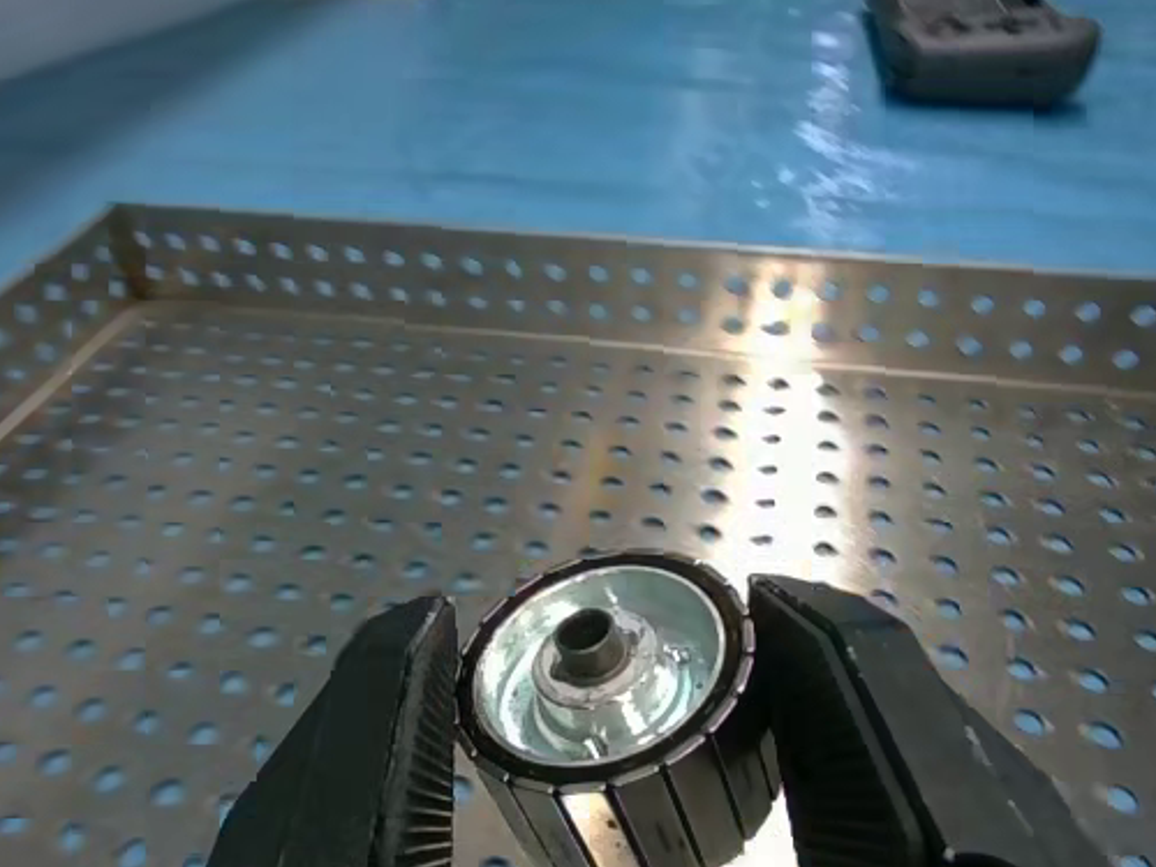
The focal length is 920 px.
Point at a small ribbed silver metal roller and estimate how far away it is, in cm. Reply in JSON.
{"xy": [616, 738], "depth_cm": 8.9}
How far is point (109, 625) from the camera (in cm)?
24.9
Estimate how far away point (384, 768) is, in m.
0.070
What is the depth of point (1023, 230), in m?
0.391
